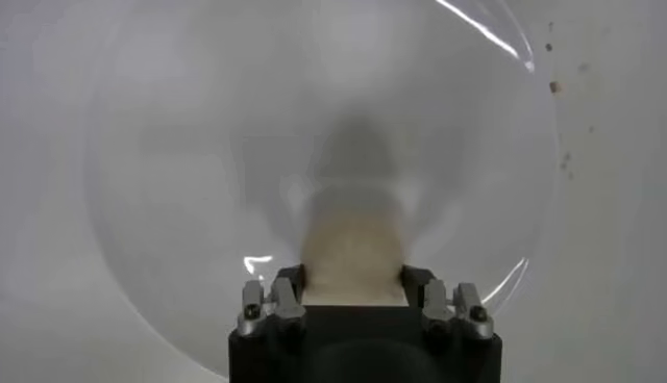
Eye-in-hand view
Which one is more distant from the lens: pixel column 233, row 364 or pixel column 458, row 26?
Answer:
Pixel column 458, row 26.
How far is pixel column 89, row 197 from pixel column 458, row 26?
Answer:
11.0in.
Estimate the distance from the camera to pixel column 89, row 197.
Answer:
9.2in.
Report the depth value at pixel column 256, row 97.
Answer:
9.3in.
Distance of pixel column 485, row 117 from the lens?
Answer:
9.3in.
